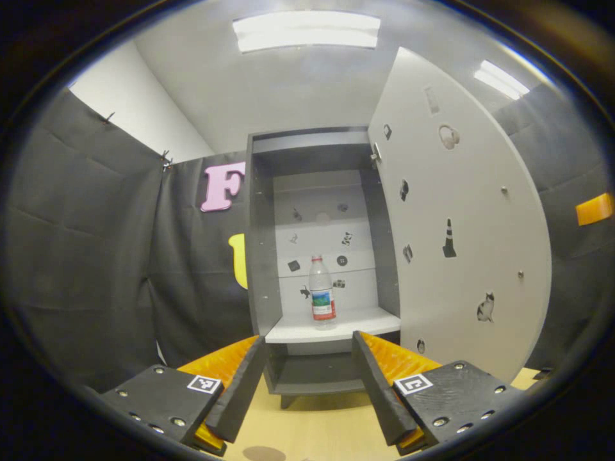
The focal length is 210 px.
- Need the farther of point (180, 150) and point (155, 298) from the camera.
- Point (180, 150).
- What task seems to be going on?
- The gripper seems to be reaching toward an open cabinet, perhaps to take out the bottle or after placing it there.
- Of the red-and-blue label @ (321, 294) and the grey cabinet door @ (464, 211), which sits deeper in the scene?
- The red-and-blue label.
- Could you work out the distance between point (299, 111) and point (357, 296) in millimeters? A rough figure will do. Write numbers in words.
- Two thousand four hundred twelve millimetres.
- What's the 3D distance the red-and-blue label @ (321, 294) to the grey cabinet door @ (464, 211) in millimeters? A rough figure will do. Write numbers in words.
- Four hundred eight millimetres.
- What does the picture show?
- A gripper with two black-and-orange jaws faces an open grey cabinet with a clear plastic bottle on its white shelf, with dark curtains around it.
